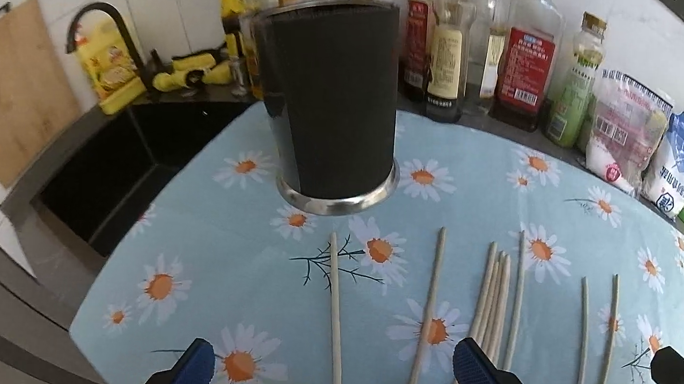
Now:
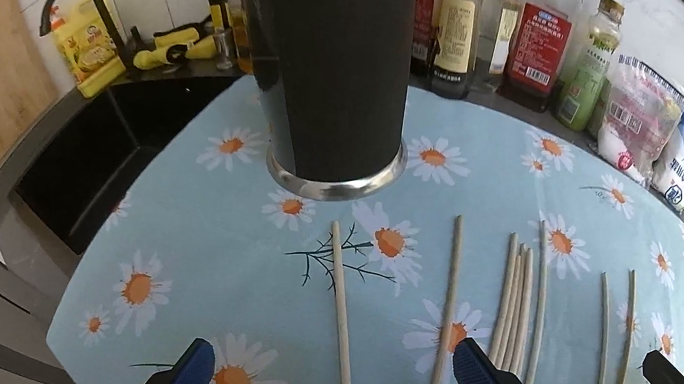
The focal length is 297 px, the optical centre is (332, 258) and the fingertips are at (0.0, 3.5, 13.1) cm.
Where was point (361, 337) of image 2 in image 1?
[351, 329]
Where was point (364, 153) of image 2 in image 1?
[360, 173]
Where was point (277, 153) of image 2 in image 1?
[285, 174]
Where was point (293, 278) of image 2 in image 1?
[296, 280]
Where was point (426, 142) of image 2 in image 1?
[417, 163]
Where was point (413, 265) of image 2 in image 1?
[399, 269]
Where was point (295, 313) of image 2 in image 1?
[296, 308]
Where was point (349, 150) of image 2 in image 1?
[346, 171]
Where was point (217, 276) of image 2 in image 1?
[231, 277]
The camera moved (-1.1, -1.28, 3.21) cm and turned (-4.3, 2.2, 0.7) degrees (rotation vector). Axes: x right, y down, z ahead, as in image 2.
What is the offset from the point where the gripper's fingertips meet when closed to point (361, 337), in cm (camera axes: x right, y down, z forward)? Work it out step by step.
In image 1: (351, 329)
Lens distortion: small
Corrected for the turn = (351, 329) rotated by (4.3, -2.2, -0.7) degrees = (340, 306)
Parallax in y = 306 − 337 = -31 px
Pixels from centre = 306 − 258 = 48 px
Depth = (focal length × move down − pixels from centre × move ahead) ÷ parallax = (297 × (-1.28) − 48 × 3.21) ÷ (-31) = (-380.16 − 154.08) ÷ (-31) = -534.24 ÷ (-31) = 17.2 cm
Right of the camera = (x − centre x) × depth ÷ focal length = (361 − 332) × 17.2 ÷ 297 = 1.7 cm
Down from the camera = (y − centre y) × depth ÷ focal length = (337 − 258) × 17.2 ÷ 297 = 4.6 cm
Offset = (right, down, depth) − fingertips = (1.7, 4.6, 17.2) − (0.0, 3.5, 13.1) = (1.7, 1.1, 4.1) cm
Between the fingers? no
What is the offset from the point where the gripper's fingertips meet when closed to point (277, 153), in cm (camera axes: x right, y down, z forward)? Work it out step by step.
In image 1: (285, 174)
Lens distortion: small
Corrected for the turn = (285, 174) rotated by (4.3, -2.2, -0.7) degrees = (271, 149)
Parallax in x = 271 − 277 = -6 px, too small to triangulate
Depth ≈ 21.4 cm
Right of the camera ≈ -4.2 cm
Down from the camera ≈ -8.0 cm
Offset = (right, down, depth) − fingertips = (-4.2, -8.0, 21.4) − (0.0, 3.5, 13.1) = (-4.2, -11.5, 8.3) cm
Between the fingers? no
